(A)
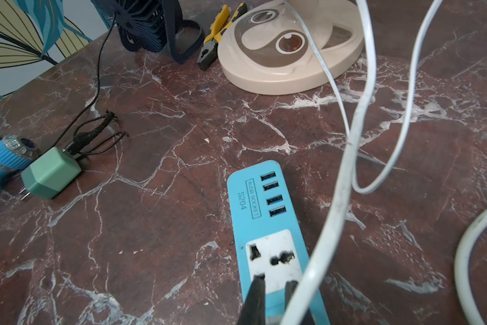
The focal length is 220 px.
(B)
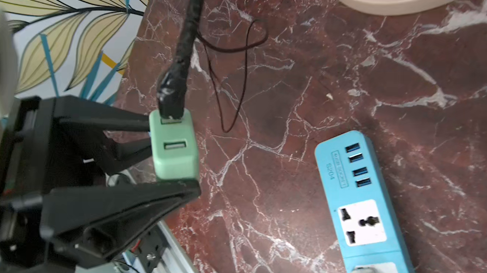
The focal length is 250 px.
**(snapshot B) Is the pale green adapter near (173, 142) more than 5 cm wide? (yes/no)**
No

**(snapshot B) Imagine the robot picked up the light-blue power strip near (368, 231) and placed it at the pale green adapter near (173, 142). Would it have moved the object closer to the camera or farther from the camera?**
Closer

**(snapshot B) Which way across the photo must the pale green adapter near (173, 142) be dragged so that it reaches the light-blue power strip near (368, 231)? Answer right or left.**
Right

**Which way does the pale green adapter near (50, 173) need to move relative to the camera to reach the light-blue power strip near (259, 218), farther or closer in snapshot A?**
Closer

